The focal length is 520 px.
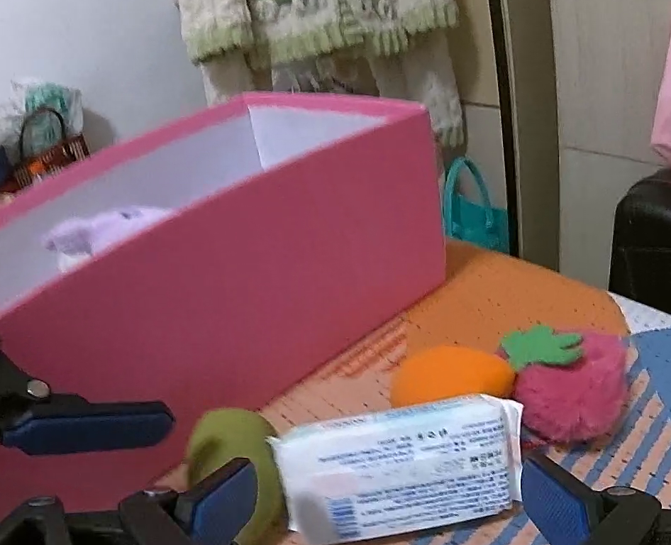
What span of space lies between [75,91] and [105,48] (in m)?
0.179

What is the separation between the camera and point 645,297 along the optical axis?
708mm

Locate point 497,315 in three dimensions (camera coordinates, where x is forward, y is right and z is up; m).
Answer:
(0.285, 0.090, -0.023)

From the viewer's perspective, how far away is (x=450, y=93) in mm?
1194

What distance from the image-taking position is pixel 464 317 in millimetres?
290

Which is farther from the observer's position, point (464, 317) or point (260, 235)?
point (464, 317)

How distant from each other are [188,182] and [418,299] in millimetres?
215

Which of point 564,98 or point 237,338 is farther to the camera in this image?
point 564,98

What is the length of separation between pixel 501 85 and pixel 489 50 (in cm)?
40.2

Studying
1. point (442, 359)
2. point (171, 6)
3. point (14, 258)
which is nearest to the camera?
point (442, 359)

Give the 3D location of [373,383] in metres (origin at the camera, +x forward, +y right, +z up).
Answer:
(0.258, 0.019, -0.055)

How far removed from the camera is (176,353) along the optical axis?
0.218 m

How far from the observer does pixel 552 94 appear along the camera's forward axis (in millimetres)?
992

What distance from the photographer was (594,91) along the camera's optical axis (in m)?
0.848

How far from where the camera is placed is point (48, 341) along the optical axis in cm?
18.0

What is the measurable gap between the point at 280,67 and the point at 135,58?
647 millimetres

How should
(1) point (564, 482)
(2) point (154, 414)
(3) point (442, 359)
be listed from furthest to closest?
(3) point (442, 359) → (2) point (154, 414) → (1) point (564, 482)

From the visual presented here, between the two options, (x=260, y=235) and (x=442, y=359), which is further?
(x=260, y=235)

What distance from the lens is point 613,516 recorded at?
0.077 metres

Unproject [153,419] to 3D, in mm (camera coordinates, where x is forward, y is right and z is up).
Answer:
(158, -59, -45)

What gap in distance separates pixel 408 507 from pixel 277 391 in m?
0.109

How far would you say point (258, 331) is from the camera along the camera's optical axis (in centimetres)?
24.3

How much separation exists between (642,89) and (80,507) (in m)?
0.960
